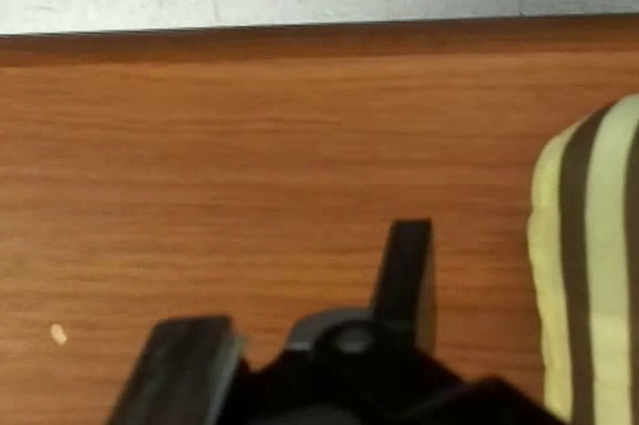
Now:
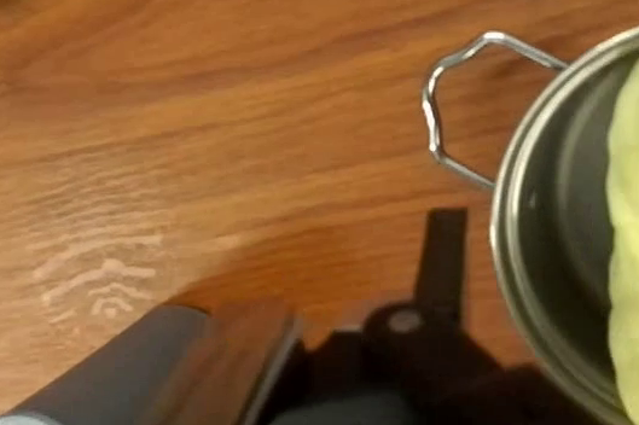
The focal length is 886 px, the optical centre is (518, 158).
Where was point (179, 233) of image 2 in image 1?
out of view
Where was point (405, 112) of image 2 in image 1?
out of view
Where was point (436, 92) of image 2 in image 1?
out of view
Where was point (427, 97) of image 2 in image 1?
out of view
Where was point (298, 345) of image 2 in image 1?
on the gripper
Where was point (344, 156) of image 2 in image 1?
out of view
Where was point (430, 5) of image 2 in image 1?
out of view
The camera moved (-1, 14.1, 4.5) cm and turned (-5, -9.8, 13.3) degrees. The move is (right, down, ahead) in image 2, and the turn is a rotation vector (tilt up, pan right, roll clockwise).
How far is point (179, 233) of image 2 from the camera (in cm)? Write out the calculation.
Same point in image 1: out of view, so can't triangulate
Depth by eye ~ 26.8 cm
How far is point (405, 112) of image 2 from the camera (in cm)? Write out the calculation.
Same point in image 1: out of view, so can't triangulate
Depth by eye ~ 23.5 cm
